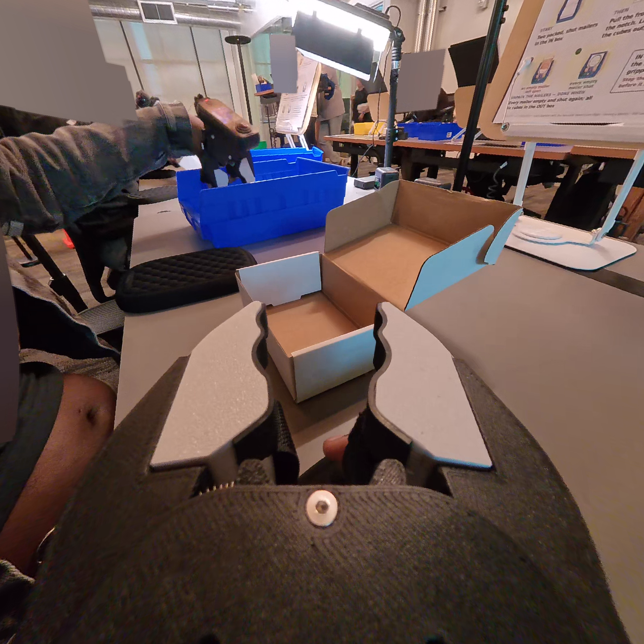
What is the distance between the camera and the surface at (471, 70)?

around 62.2 in

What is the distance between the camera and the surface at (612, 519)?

around 6.1 in

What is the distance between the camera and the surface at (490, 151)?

around 61.5 in

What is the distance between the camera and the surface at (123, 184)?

around 18.4 in

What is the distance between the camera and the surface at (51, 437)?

around 8.5 in

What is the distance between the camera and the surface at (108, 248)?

around 36.3 in

